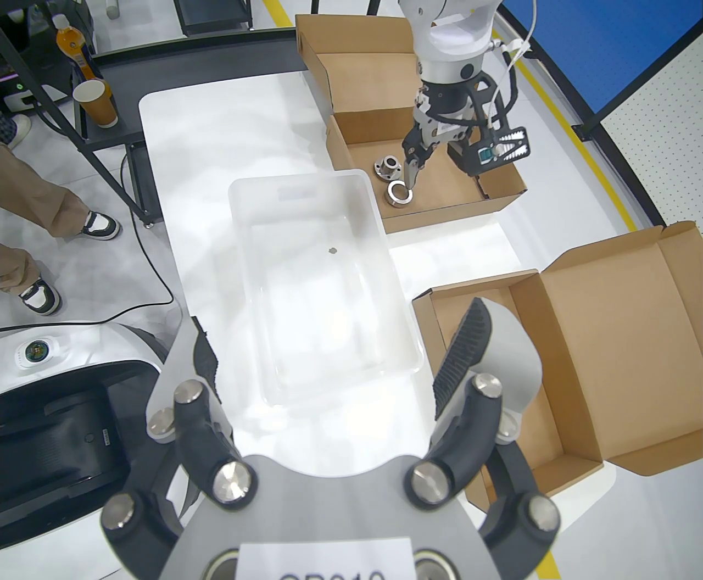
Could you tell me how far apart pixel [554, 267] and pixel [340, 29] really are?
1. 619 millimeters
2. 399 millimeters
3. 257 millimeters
1. 619 millimeters
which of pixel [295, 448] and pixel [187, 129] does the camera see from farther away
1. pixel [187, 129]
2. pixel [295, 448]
1. pixel [187, 129]
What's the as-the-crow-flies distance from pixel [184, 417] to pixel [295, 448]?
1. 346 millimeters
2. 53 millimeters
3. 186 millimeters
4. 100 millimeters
1. 346 millimeters
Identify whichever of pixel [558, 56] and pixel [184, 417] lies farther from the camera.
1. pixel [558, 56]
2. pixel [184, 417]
1. pixel [558, 56]
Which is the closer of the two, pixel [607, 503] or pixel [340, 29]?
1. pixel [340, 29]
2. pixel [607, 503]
1. pixel [340, 29]
